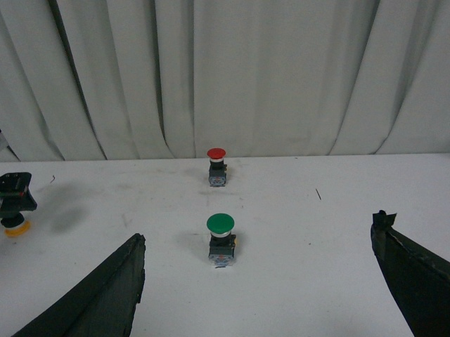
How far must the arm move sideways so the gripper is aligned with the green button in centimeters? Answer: 1.5cm to the left
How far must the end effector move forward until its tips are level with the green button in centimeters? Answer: 22.5cm
